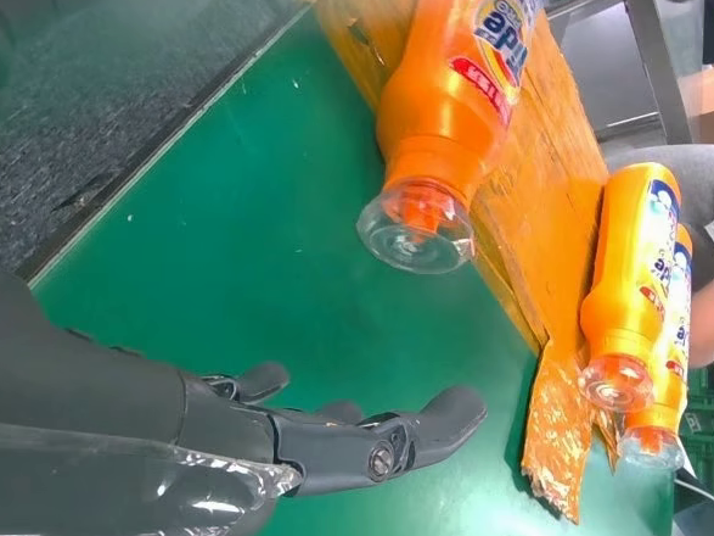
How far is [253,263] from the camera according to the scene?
0.25 meters

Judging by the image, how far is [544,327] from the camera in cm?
46.8

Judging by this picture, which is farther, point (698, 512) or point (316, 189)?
point (698, 512)

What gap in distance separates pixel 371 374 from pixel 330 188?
0.354 feet

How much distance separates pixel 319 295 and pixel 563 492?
32.4 centimetres

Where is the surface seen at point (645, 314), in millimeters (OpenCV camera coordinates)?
(264, 43, 481)

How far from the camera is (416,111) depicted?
0.28 meters

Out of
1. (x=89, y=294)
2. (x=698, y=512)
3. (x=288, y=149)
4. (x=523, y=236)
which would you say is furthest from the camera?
(x=698, y=512)

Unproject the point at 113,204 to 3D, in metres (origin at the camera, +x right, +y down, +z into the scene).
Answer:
(-0.094, -0.025, 0.201)

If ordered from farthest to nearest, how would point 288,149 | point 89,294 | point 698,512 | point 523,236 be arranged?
1. point 698,512
2. point 523,236
3. point 288,149
4. point 89,294

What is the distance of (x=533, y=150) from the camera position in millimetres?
484

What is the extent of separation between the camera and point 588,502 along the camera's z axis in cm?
50.3

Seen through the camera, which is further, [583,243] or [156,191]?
[583,243]

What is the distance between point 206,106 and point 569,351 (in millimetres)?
408

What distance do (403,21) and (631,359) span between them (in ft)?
1.13

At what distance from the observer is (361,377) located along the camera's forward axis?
0.29 meters

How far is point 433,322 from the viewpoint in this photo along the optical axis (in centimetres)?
35.0

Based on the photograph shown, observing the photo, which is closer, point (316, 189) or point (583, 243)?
point (316, 189)

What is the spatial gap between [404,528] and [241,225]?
0.653ft

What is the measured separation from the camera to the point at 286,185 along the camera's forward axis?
0.27 metres

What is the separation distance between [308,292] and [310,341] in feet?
0.08

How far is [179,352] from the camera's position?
21.4 cm

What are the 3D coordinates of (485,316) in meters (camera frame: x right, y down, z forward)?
(0.099, 0.037, 0.404)
